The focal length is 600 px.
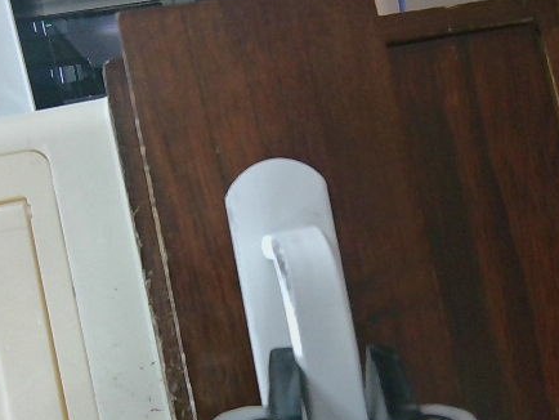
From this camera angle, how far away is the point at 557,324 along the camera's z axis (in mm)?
256

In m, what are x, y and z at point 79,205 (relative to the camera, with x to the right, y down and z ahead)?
(-0.082, -0.002, 0.249)

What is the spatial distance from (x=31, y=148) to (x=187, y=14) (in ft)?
0.34

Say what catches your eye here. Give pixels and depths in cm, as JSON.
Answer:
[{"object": "long white bar handle", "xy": [307, 291], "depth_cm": 14.1}]

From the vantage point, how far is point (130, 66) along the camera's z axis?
7.30 inches

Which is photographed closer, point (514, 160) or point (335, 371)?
point (335, 371)

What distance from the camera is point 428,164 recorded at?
0.850 feet

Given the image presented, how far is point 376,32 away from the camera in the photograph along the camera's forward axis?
19.6 centimetres

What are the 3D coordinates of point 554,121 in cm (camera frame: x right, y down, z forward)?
(12.3, -3.9, 26.7)

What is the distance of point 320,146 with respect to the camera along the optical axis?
0.622 ft

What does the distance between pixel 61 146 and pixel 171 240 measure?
9.8cm

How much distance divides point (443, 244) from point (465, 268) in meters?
0.01

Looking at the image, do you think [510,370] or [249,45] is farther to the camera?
[510,370]

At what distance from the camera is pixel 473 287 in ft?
0.84

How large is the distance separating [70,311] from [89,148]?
0.07 m

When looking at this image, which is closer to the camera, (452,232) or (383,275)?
(383,275)

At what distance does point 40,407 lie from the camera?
0.784 feet

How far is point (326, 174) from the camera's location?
0.618ft
